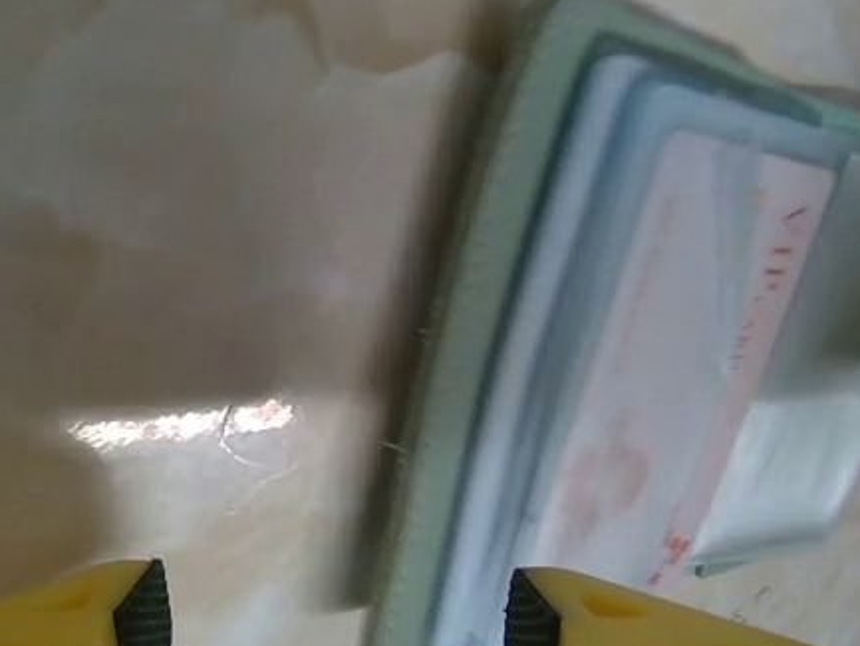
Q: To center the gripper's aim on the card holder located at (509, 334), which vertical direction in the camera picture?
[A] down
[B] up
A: B
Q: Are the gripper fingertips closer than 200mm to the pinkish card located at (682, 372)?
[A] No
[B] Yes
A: B
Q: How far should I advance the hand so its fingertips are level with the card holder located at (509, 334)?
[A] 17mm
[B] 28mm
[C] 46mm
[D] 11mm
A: B
